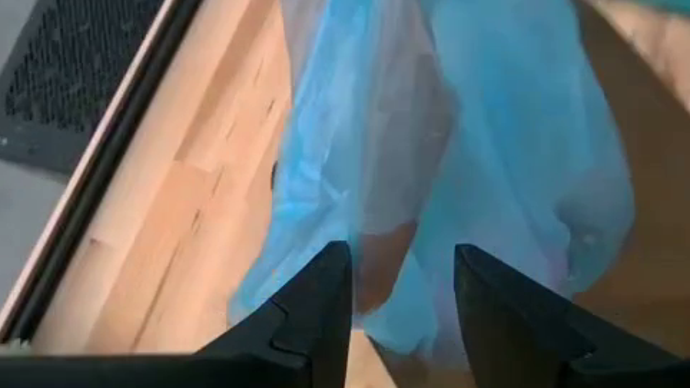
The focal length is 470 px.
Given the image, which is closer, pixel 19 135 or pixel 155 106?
pixel 155 106

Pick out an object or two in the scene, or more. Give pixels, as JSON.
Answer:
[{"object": "bag", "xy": [405, 141]}]

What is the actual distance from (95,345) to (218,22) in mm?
359

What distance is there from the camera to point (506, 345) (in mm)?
76

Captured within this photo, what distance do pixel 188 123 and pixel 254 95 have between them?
7.6 cm

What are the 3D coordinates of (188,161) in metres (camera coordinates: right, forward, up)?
(-0.163, 0.490, 0.034)

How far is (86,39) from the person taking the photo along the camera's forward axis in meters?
0.767

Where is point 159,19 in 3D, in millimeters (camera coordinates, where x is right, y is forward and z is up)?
(-203, 515, 192)

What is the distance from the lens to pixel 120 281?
46.6 cm

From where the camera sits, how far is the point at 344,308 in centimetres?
8.9

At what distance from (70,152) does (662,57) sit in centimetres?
79.5

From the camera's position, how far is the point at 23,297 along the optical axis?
45.5cm

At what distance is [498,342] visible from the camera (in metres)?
0.079

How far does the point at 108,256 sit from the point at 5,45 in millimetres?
1384

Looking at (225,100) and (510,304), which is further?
(225,100)

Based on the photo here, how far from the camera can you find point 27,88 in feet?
2.479

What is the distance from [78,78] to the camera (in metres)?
0.751

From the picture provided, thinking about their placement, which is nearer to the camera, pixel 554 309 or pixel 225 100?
pixel 554 309
